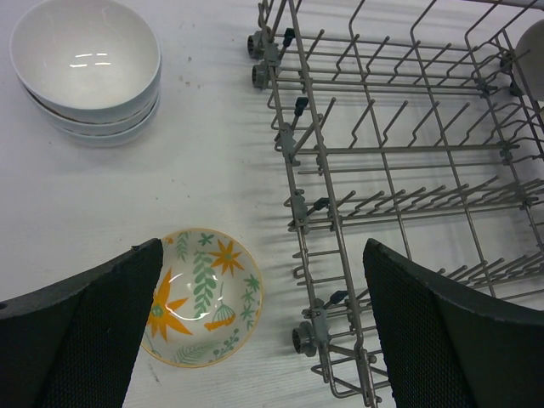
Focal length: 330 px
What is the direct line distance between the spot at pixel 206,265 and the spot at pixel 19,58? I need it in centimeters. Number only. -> 24
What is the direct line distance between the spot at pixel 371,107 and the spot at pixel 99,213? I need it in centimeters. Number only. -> 38
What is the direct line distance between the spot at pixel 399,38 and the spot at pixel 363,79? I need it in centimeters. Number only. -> 13
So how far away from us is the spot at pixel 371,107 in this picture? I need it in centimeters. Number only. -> 47
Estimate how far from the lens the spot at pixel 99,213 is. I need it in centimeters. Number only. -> 35
